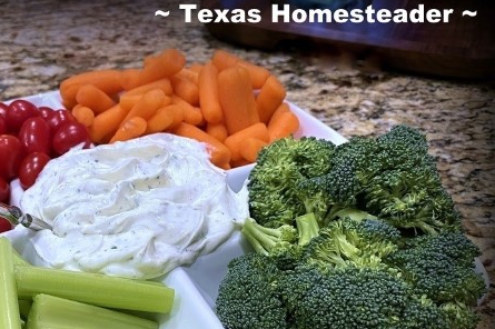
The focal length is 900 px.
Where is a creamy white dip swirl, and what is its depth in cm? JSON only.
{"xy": [132, 207], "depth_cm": 56.5}
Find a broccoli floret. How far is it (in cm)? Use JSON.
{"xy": [365, 322], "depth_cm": 45.4}
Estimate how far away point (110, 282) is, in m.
0.507
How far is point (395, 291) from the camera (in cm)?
46.0
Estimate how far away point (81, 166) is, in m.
0.597
